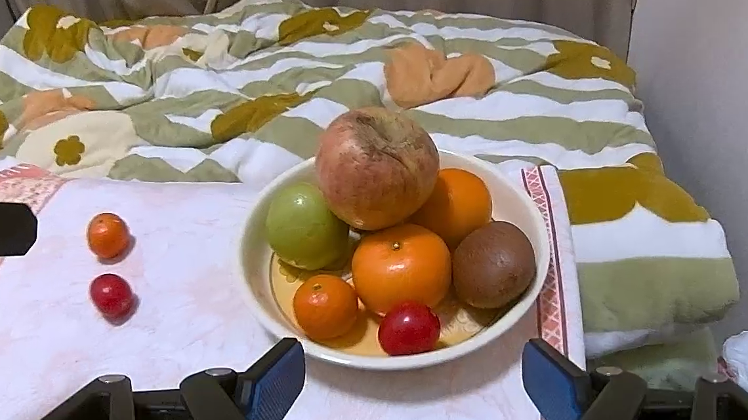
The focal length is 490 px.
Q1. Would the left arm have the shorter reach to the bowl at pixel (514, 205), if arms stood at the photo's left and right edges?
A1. No

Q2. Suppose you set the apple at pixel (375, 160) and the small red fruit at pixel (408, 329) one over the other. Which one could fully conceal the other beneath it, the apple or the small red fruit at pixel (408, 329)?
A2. The apple

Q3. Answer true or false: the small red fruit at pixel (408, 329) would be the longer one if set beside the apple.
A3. False

